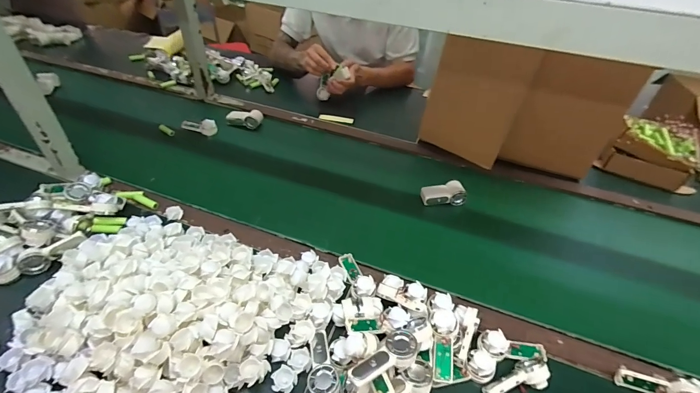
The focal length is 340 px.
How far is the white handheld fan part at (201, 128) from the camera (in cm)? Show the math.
Opposite edges: (181, 123), (217, 129)
True size ≈ 10.0 cm
Size in the image = √((217 - 181)² + (129 - 123)²) = 36 px
Distance = focal length × true size / size in the image = 340 × 10.0 / 36 = 94.4 cm
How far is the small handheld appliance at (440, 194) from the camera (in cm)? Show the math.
Opposite edges: (420, 193), (466, 193)
True size ≈ 10.3 cm
Size in the image = 466 - 420 = 46 px
Distance = focal length × true size / size in the image = 340 × 10.3 / 46 = 76.1 cm
